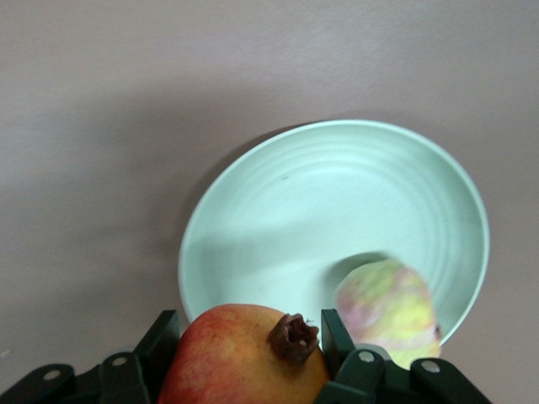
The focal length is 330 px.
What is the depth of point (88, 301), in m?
0.263
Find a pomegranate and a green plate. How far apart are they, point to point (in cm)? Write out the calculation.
Pomegranate: pixel (245, 358), depth ≈ 11.1 cm
Green plate: pixel (337, 203), depth ≈ 24.2 cm
Difference in the image plane ≈ 7.8 cm
Depth difference = 24.2 - 11.1 = 13.1 cm
Distance = √(difference in the image plane² + depth difference²) = √(7.8² + 13.1²) = 15.2 cm
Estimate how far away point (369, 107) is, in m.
0.223
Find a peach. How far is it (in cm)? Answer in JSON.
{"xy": [389, 314], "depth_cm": 20.2}
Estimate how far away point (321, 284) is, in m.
0.264
